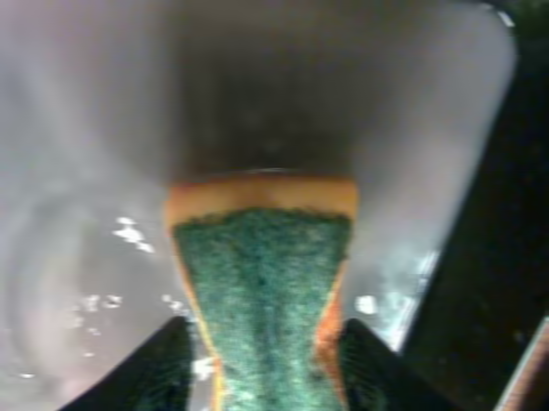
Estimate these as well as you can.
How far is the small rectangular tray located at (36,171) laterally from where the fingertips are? About 2.8 inches left.
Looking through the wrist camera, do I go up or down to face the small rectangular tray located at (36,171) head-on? Go up.
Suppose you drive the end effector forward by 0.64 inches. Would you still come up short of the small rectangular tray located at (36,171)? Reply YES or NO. YES.
